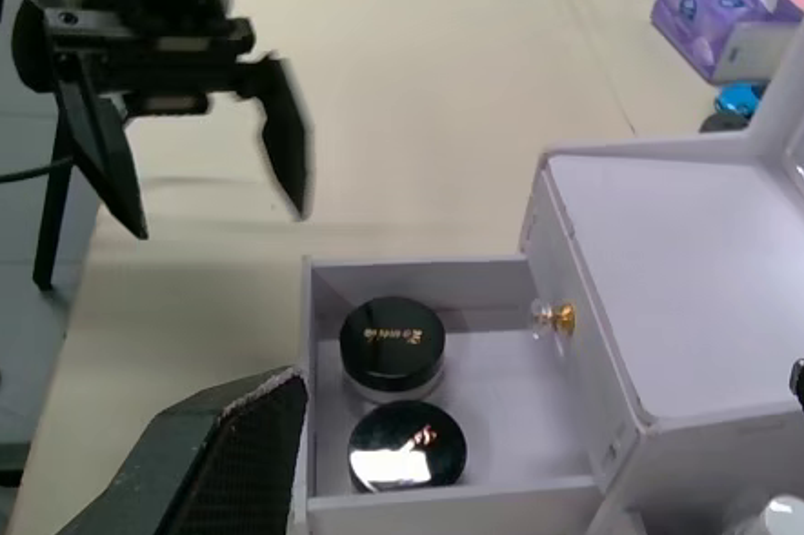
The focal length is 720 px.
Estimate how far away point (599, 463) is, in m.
0.287
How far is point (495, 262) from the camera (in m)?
0.376
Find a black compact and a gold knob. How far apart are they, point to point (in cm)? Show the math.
Black compact: at (406, 446), depth ~ 31.3 cm
Gold knob: at (555, 319), depth ~ 31.0 cm
Gap across the image ~ 8.6 cm
Depth gap = 31.3 - 31.0 = 0.3 cm
Straight-line distance = sqrt(gap across the image**2 + depth gap**2) = sqrt(8.6**2 + 0.3**2) = 8.6 cm
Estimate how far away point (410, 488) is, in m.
0.301
